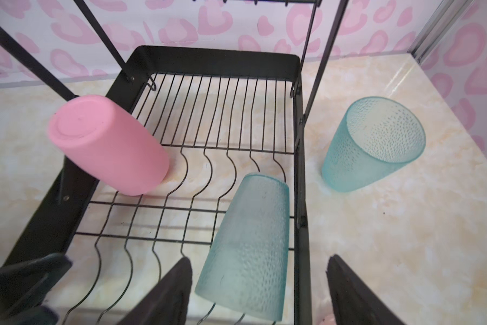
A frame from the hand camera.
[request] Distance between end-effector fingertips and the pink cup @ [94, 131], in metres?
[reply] Looks like 0.181 m.
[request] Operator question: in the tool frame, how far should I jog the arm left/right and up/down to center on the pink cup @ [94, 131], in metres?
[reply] The gripper should go 0.146 m left and 0.038 m up.
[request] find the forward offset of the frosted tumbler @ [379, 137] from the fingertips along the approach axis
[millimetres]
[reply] Around 161 mm forward.
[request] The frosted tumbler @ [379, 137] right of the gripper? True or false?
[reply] True
